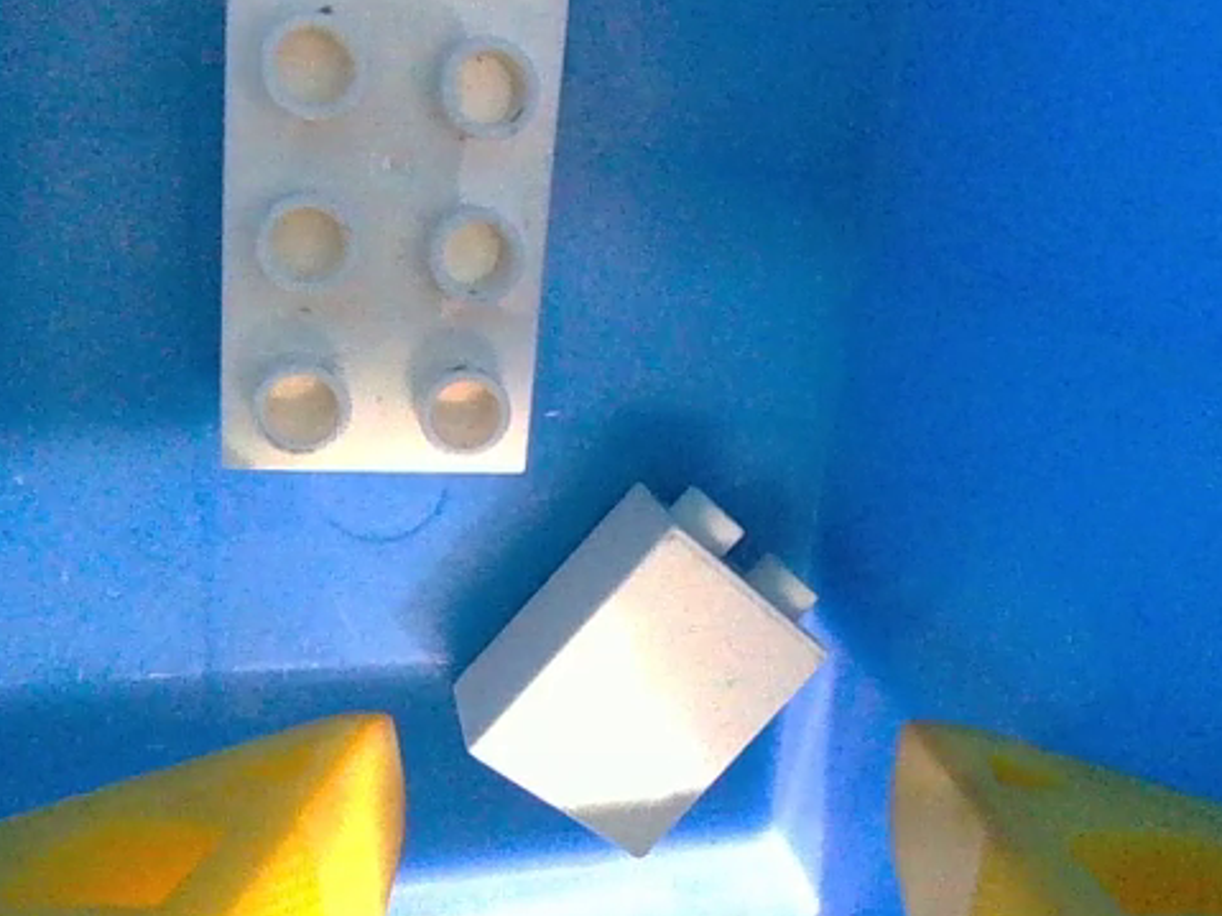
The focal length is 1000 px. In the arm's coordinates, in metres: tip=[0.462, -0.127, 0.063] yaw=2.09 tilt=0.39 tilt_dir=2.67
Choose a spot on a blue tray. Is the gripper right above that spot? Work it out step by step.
Blue tray: at (1001, 230)
Where the gripper would land: (557, 617)
Error right in the picture ≈ 0.047 m
Error up in the picture ≈ 0.047 m
Picture right, in the arm's axes = (cos(yaw), sin(yaw)) = (cos(2.09), sin(2.09)) = (-0.496, 0.868)
Picture up, in the arm's axes = (-sin(yaw), cos(yaw)) = (-0.868, -0.496)
Move = error right × picture right + error up × picture up = 0.047 × (-0.496, 0.868) + 0.047 × (-0.868, -0.496) = (-0.064, 0.017) m
Target = tip + move = (0.462, -0.127) + (-0.064, 0.017) = (0.398, -0.110) m
Distance to move = √((-0.064)² + 0.017²) = 0.066 m
Lined up (within 0.02 m)? 0.066 ≥ 0.02, so no
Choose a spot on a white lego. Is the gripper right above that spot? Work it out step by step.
White lego: at (649, 662)
Where the gripper would land: (557, 617)
Error right in the picture ≈ 0.011 m
Error up in the picture ≈ -0.007 m
Picture right, in the arm's axes = (cos(yaw), sin(yaw)) = (cos(2.09), sin(2.09)) = (-0.496, 0.868)
Picture up, in the arm's axes = (-sin(yaw), cos(yaw)) = (-0.868, -0.496)
Move = error right × picture right + error up × picture up = 0.011 × (-0.496, 0.868) + (-0.007) × (-0.868, -0.496) = (0.001, 0.013) m
Target = tip + move = (0.462, -0.127) + (0.001, 0.013) = (0.463, -0.114) m
Distance to move = √(0.001² + 0.013²) = 0.013 m
Lined up (within 0.02 m)? 0.013 < 0.02, so yes
